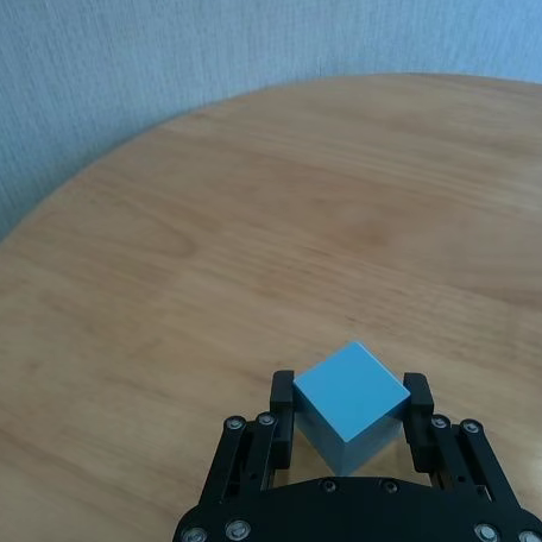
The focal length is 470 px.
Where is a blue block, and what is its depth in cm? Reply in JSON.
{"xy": [351, 399], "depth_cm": 16.0}
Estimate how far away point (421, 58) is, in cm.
52.8
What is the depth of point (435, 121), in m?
0.379
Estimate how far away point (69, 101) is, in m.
0.315
